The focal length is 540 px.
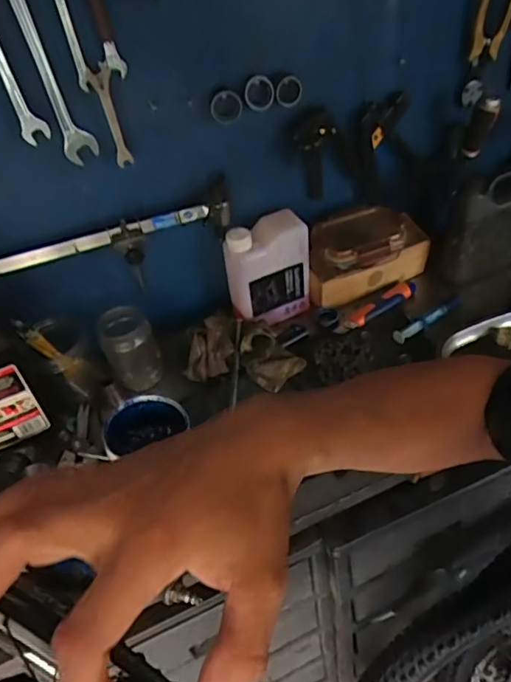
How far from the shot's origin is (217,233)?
2.662 ft

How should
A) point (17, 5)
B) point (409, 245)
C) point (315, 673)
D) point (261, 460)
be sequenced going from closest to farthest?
point (261, 460) → point (17, 5) → point (409, 245) → point (315, 673)

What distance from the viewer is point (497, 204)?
0.843m

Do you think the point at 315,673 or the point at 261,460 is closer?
the point at 261,460

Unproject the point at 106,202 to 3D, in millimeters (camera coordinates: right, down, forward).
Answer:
(-201, -188, 759)

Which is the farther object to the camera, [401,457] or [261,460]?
[401,457]

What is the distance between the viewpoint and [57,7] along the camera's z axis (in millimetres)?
603

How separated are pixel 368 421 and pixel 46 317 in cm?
59.3

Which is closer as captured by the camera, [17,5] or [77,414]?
[17,5]

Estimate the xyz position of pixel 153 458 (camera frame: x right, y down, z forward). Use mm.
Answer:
(-50, 59, 275)

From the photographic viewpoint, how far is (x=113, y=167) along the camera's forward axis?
726 millimetres

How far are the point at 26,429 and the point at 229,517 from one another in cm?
60.2

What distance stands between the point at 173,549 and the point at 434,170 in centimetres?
81.8

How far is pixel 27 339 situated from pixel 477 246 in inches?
28.10

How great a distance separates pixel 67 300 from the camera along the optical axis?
0.785 meters

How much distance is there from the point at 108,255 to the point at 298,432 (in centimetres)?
54.2

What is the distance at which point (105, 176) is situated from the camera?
734 millimetres

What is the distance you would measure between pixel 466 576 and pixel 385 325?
504 mm

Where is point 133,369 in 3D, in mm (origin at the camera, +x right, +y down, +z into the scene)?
(-179, 43, 820)

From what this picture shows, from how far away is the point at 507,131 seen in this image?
2.884ft

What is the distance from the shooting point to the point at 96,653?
216 millimetres

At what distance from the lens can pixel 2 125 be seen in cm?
63.5

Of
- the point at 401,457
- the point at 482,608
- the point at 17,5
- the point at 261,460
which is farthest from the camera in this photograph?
the point at 482,608
